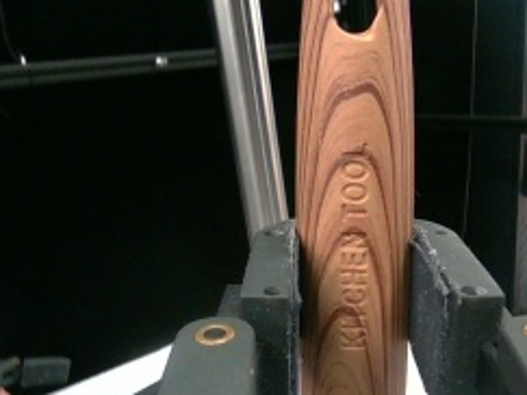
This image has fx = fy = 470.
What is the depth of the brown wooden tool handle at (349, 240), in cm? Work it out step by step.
True size: about 2.2 cm
Edge pixels: (302, 240), (408, 240)
Size in the image = 408 - 302 = 106 px
Depth = focal length * true size / size in the image = 470 * 2.2 / 106 = 9.8 cm
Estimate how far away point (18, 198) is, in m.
1.024
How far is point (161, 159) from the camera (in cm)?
120.1
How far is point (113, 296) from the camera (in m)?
1.212
